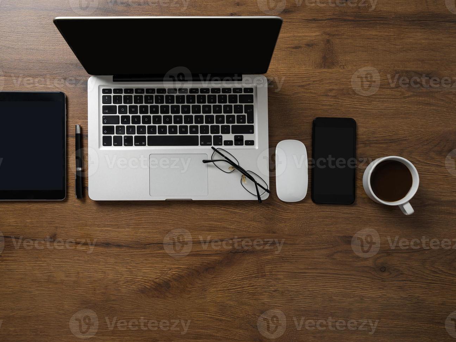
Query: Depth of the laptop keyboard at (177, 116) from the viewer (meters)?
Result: I'd say 0.626 meters.
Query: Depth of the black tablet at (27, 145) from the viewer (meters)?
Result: I'd say 0.630 meters.
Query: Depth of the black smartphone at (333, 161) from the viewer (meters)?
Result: I'd say 0.634 meters.
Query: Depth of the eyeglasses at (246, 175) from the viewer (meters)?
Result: I'd say 0.608 meters.
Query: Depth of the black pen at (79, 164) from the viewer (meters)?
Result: I'd say 0.631 meters.
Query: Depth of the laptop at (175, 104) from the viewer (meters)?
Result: I'd say 0.627 meters.
